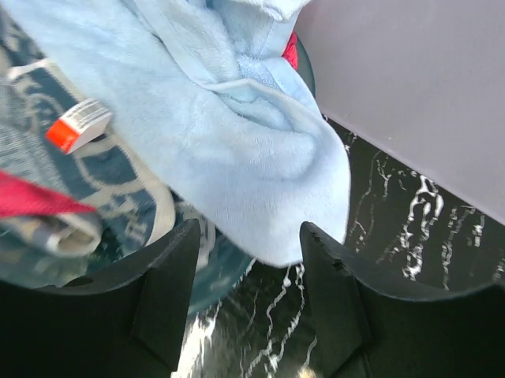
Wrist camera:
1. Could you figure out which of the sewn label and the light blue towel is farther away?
The light blue towel.
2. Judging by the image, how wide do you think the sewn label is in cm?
2.3 cm.
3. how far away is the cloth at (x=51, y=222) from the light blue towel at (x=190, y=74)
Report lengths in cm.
14.3 cm.
